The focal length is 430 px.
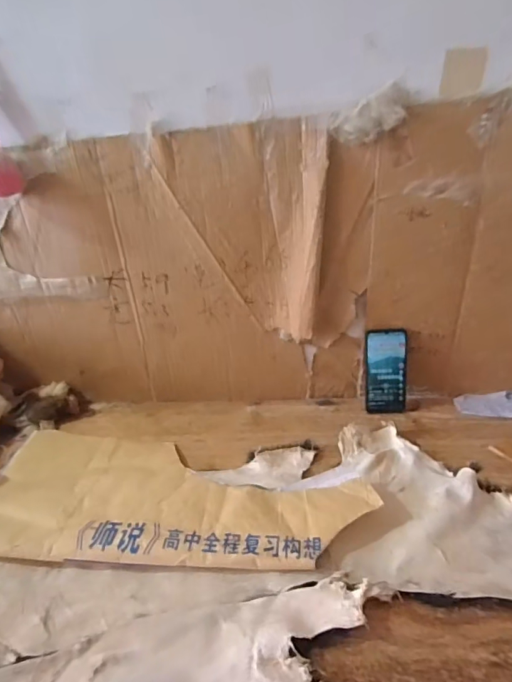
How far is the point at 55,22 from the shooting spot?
66.0 cm

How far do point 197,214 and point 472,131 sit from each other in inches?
17.23

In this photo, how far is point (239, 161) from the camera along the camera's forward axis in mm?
715

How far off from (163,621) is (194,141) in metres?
0.68

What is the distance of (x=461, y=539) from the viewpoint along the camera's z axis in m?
0.56

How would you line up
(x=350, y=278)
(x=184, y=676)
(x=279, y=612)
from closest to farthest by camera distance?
(x=184, y=676)
(x=279, y=612)
(x=350, y=278)

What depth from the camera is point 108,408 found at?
0.92 metres

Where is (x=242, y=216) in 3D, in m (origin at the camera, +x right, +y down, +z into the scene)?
(-0.023, -0.212, 0.755)

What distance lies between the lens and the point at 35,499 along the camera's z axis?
64.5 cm

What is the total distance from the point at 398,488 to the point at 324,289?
0.36m

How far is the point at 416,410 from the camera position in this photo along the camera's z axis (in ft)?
2.77

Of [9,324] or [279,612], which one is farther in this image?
[9,324]

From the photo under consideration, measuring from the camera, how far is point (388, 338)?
82.0 cm

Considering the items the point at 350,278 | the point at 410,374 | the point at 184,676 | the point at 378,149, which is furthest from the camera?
the point at 410,374

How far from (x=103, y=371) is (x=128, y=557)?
0.45m

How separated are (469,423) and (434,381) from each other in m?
0.11

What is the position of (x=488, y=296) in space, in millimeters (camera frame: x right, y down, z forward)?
(410, -77, 785)

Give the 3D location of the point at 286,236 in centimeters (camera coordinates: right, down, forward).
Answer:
(5.2, -18.0, 76.5)

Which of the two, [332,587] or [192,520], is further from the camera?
[192,520]

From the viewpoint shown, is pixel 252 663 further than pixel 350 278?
No

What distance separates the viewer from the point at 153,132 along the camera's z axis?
69.7cm

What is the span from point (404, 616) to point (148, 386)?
2.065ft

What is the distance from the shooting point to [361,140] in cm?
67.3
